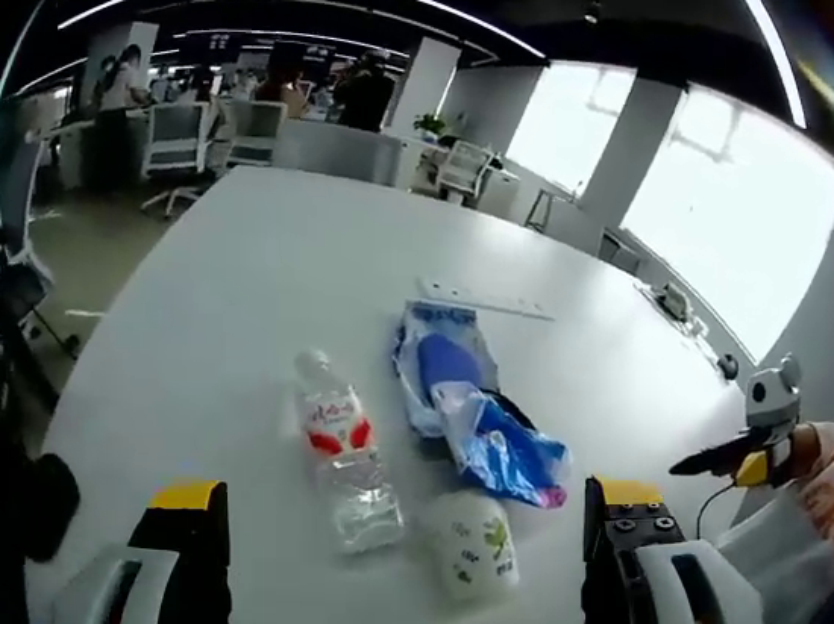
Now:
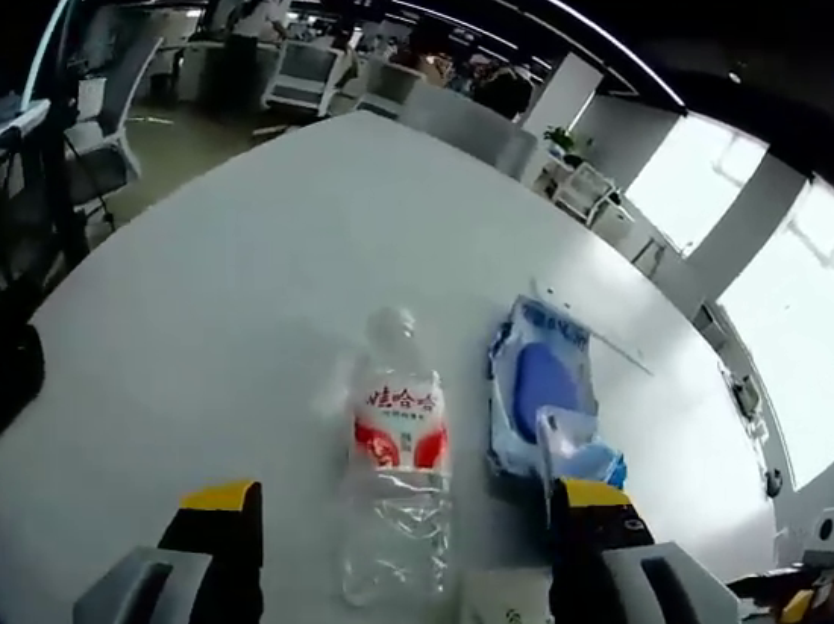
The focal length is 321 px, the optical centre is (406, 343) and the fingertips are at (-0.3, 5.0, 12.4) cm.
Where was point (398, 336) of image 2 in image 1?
[317, 371]
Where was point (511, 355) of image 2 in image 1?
[411, 351]
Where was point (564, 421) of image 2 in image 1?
[450, 389]
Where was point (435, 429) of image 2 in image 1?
[359, 422]
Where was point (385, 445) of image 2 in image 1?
[331, 442]
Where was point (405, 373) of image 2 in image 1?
[329, 393]
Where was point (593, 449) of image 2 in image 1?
[471, 400]
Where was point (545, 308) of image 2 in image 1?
[429, 304]
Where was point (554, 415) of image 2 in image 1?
[440, 388]
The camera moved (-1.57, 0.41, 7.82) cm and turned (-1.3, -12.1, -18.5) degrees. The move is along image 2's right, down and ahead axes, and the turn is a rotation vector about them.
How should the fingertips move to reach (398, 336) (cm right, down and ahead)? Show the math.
In image 1: (317, 371)
Lens distortion: too large to triangulate
Depth by eye: about 19.3 cm
Right of the camera = (x - centre x) * depth / focal length = (398 - 406) * 19.3 / 321 = -0.5 cm
Down from the camera = (y - centre y) * depth / focal length = (336 - 343) * 19.3 / 321 = -0.4 cm
From the fingertips = (right, down, depth) - fingertips = (-0.5, -0.4, 19.3) - (-0.3, 5.0, 12.4) = (-0.2, -5.4, 6.9) cm
Between the fingers? no
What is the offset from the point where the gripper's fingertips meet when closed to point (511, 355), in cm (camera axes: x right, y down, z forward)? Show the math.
In image 1: (411, 351)
Lens distortion: too large to triangulate
Depth by eye: about 28.0 cm
Right of the camera: about 9.5 cm
Down from the camera: about 1.1 cm
From the fingertips = (right, down, depth) - fingertips = (9.5, 1.1, 28.0) - (-0.3, 5.0, 12.4) = (9.8, -3.9, 15.6) cm
Between the fingers? no
